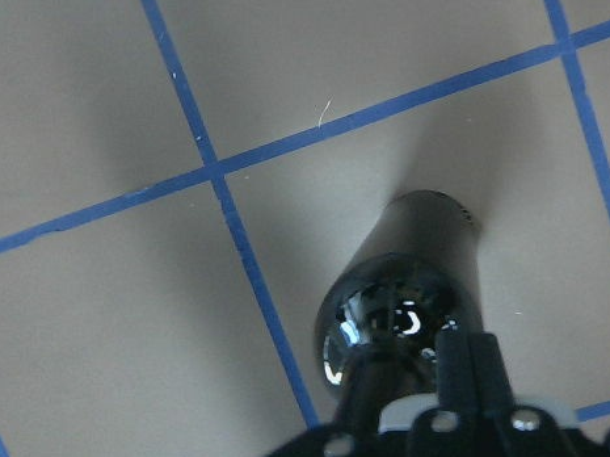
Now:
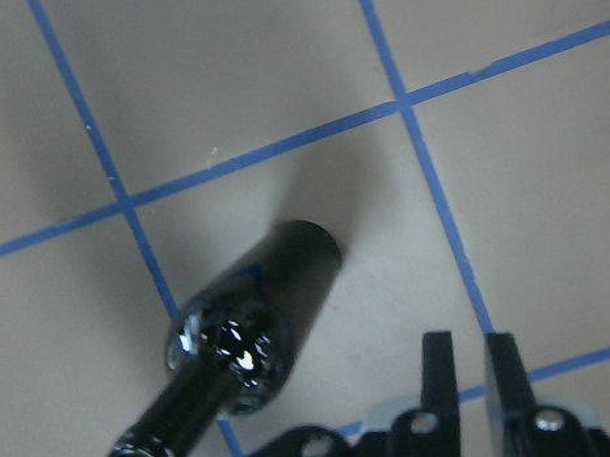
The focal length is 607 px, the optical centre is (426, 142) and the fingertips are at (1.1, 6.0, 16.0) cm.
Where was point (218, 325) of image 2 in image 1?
[389, 306]
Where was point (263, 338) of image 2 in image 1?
[448, 321]
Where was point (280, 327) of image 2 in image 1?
[466, 307]
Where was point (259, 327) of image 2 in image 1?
[441, 307]
